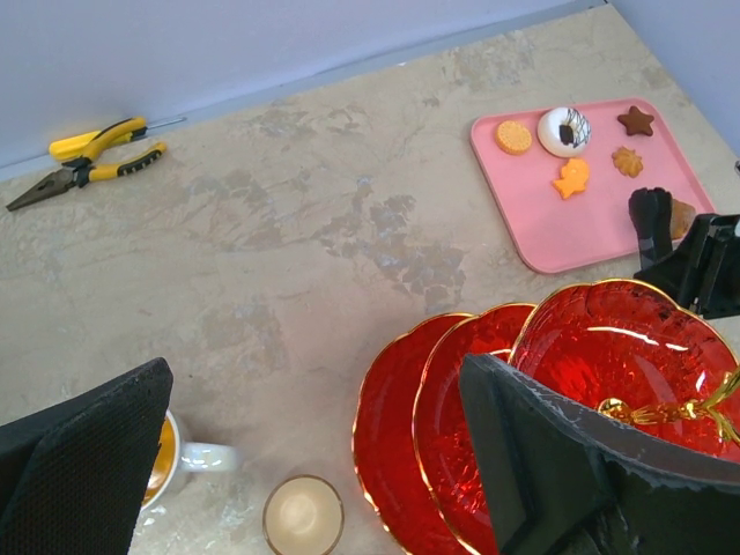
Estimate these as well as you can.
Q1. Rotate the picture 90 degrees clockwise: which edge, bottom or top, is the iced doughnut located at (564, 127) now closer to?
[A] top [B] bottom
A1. B

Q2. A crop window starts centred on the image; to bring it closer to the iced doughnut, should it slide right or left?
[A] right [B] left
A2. A

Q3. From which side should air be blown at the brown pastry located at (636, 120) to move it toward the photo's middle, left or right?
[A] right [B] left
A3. A

